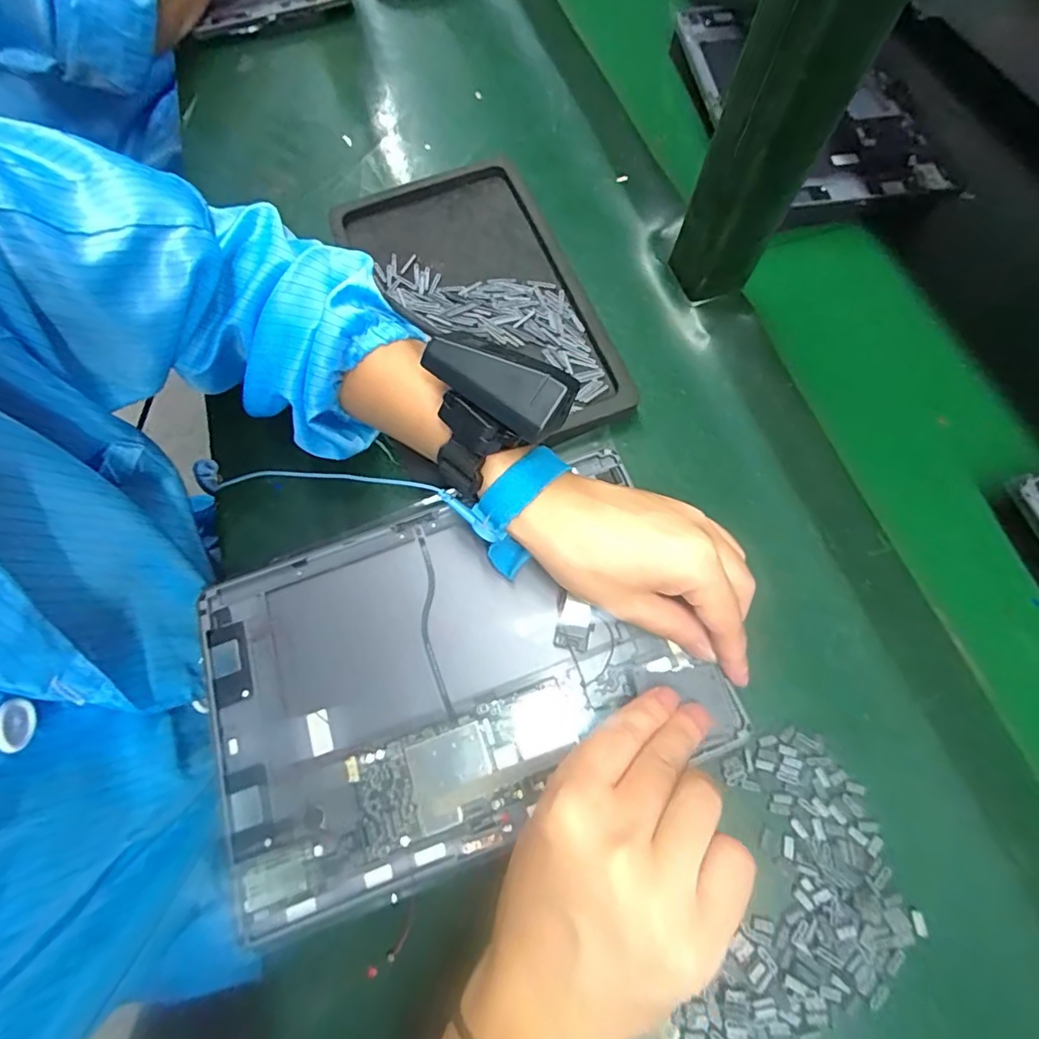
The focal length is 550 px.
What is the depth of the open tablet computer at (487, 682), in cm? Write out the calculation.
Opposite edges: (235, 896), (736, 691)
True span ≈ 28.7 cm
Apparent span = √((736 - 235)² + (896 - 691)²) = 541 px
Depth = focal length × true span / apparent span = 550 × 28.7 / 541 = 29.2 cm
